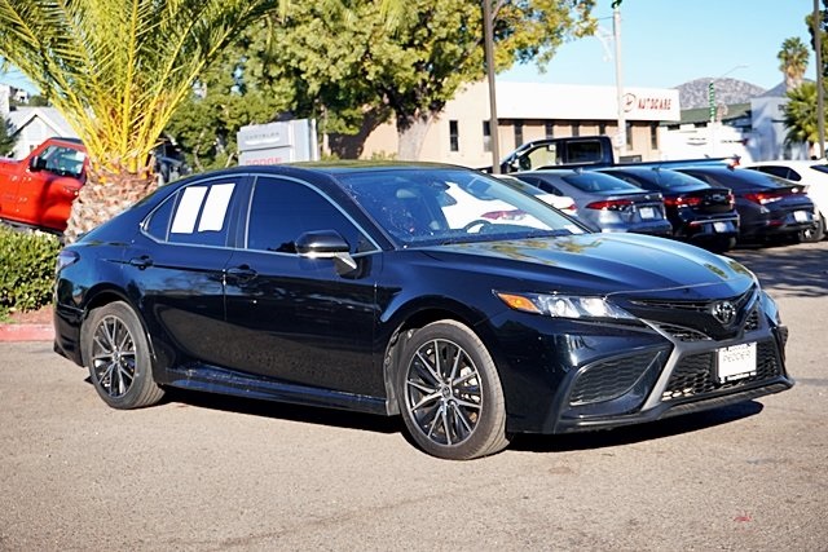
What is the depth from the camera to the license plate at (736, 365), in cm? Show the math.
Edges: (736, 344), (736, 380)
Physical size across the line of sight ≈ 16.4 cm
Size in pixels = 380 - 344 = 36 px
Focal length ≈ 1330 px
Depth = focal length * physical size / size in pixels = 1330 * 16.4 / 36 = 605.9 cm
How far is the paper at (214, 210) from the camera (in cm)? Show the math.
Edges: (223, 183), (209, 231)
Physical size across the line of sight ≈ 28.5 cm
Size in pixels = sqrt((223 - 209)^2 + (231 - 183)^2) = 50 px
Depth = focal length * physical size / size in pixels = 1330 * 28.5 / 50 = 758.1 cm
